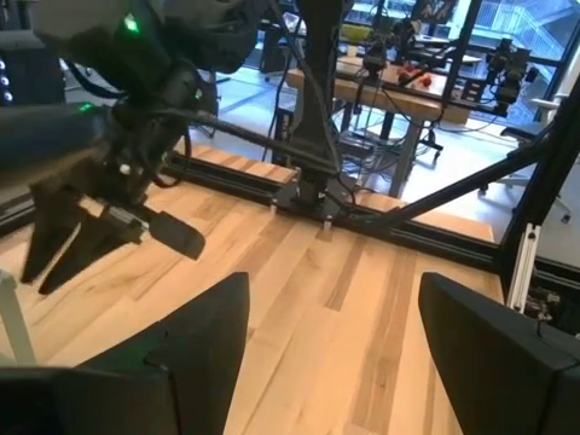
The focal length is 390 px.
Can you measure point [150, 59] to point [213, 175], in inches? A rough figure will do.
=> 22 inches
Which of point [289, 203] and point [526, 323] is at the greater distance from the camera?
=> Point [289, 203]
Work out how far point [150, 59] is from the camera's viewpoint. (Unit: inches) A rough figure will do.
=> 11 inches
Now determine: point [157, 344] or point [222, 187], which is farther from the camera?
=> Point [222, 187]
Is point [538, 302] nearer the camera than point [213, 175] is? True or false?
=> True
